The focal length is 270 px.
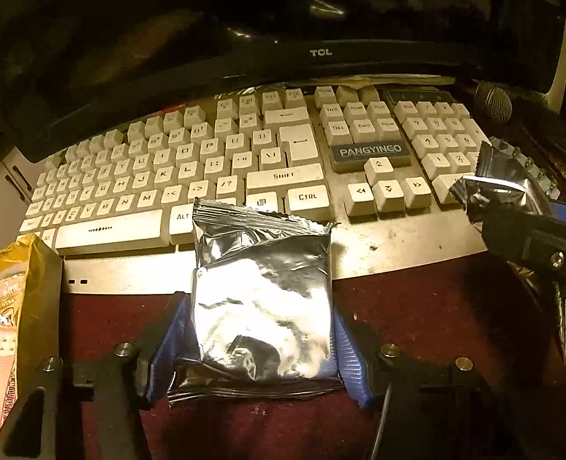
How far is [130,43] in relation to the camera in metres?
0.156

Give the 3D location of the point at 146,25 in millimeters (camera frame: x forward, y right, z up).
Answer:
(147, -105, 165)

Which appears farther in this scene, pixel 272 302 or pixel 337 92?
pixel 337 92

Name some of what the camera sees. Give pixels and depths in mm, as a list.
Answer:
- keyboard [216,169]: 167 mm
- dark red cloth [426,318]: 120 mm

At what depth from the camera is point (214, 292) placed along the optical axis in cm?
9.8

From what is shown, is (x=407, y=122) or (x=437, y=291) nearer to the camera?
(x=437, y=291)

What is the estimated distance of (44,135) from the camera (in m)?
0.197

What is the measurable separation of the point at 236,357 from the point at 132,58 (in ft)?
0.774

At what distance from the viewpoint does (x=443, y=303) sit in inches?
4.82

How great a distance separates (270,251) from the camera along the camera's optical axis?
0.112 meters

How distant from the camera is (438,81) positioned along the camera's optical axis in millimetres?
219

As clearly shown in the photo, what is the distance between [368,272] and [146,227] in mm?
134

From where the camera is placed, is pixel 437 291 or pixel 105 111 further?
pixel 105 111

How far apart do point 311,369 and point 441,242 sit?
11.0 centimetres

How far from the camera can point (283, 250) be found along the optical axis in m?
0.113

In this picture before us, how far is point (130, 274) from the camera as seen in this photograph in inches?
6.11

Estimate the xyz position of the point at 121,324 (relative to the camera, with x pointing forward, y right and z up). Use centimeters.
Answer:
(13.6, -9.8, -5.9)

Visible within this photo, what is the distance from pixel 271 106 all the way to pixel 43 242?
20.9cm
